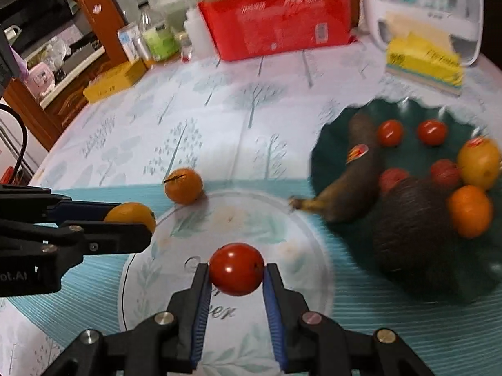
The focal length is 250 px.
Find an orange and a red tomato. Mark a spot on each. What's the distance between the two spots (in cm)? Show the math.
Orange: pixel (184, 185), depth ~ 24.6 cm
Red tomato: pixel (236, 266), depth ~ 10.6 cm
Gap across the image ~ 7.0 cm
Depth gap = 24.6 - 10.6 = 14.0 cm
Distance = sqrt(gap across the image**2 + depth gap**2) = sqrt(7.0**2 + 14.0**2) = 15.7 cm
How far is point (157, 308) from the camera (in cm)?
20.4
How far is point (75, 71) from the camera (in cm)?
116.6
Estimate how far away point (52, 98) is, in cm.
103.2
